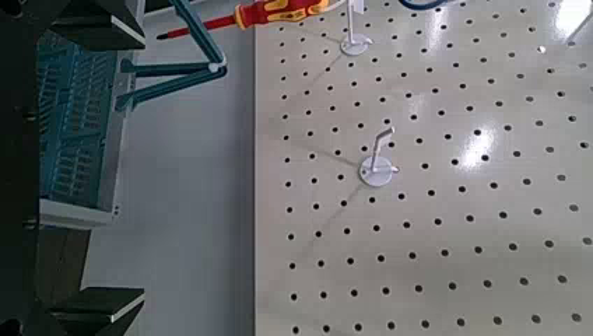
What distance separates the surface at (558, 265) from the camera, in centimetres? 25.6 cm
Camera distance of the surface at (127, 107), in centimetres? 31.2 cm
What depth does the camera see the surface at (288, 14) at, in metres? 0.318 m
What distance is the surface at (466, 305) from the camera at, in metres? 0.260 m
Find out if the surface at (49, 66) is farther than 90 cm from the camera no
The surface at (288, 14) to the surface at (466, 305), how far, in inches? 12.9 in
